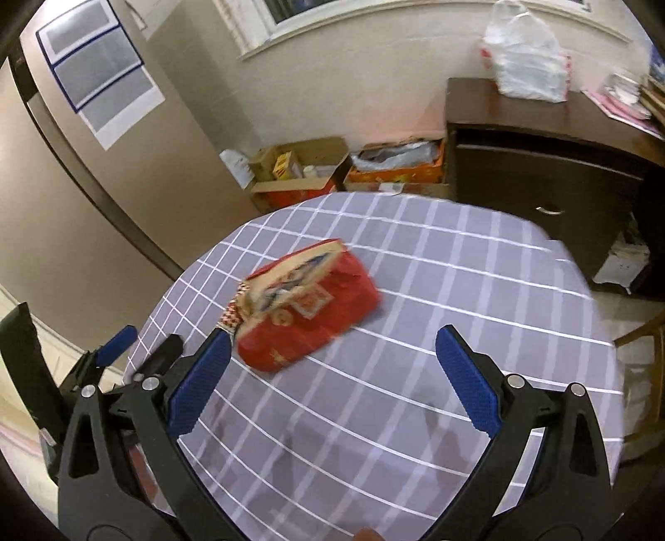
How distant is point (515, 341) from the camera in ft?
0.480

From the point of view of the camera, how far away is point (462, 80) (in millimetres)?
610

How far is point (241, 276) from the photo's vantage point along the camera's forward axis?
0.940 feet

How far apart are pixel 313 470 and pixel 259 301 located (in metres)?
0.140

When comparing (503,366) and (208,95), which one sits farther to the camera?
(208,95)

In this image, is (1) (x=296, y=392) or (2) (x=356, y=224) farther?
(2) (x=356, y=224)

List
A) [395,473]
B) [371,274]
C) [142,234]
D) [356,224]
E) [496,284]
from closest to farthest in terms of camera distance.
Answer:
[395,473] < [496,284] < [371,274] < [356,224] < [142,234]

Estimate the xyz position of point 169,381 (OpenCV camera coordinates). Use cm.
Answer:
(-5.7, 4.3, 6.7)

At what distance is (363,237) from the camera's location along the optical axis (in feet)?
0.844

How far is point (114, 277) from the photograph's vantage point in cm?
59.1

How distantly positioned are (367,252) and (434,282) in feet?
0.234

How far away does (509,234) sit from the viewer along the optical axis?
0.649 feet

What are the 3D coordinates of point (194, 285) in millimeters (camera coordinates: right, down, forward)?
(-188, 38, 309)

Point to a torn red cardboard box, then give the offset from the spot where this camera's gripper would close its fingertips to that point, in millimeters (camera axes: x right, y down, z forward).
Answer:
[315,308], offset (-15, 3, 65)

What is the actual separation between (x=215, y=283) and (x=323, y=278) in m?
0.177

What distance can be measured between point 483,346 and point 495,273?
64 mm

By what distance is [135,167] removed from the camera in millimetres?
613

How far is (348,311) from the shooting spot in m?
0.197
